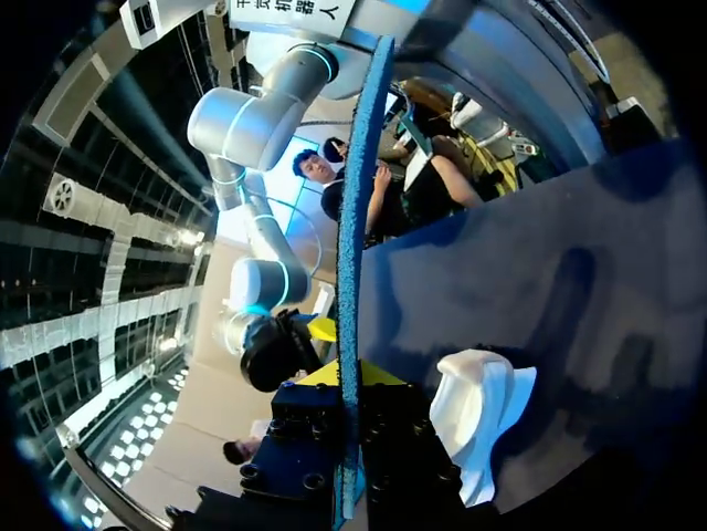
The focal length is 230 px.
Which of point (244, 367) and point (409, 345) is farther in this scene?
point (409, 345)

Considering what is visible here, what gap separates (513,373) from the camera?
0.193 metres

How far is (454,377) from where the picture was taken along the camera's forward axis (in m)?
0.226

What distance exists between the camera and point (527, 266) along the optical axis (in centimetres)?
26.2

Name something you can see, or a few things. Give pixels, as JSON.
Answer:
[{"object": "insole", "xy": [351, 278]}]

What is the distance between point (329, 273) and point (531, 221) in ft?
6.883

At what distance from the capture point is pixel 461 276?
15.77 inches

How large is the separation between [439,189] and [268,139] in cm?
98.3

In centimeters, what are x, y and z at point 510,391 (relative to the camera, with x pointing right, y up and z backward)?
(17.0, -12.8, -18.2)

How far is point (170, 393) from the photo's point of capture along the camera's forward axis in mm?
4317

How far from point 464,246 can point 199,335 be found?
9.116ft

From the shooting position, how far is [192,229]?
537.0cm

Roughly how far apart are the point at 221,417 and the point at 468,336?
264.3 cm

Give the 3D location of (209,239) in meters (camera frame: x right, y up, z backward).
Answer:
(-4.072, 0.900, -5.767)

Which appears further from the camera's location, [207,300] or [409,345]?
[207,300]

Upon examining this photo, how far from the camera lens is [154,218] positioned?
3697 millimetres

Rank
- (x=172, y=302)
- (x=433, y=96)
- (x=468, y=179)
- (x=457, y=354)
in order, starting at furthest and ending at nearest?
1. (x=172, y=302)
2. (x=433, y=96)
3. (x=468, y=179)
4. (x=457, y=354)

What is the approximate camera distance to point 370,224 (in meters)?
1.333
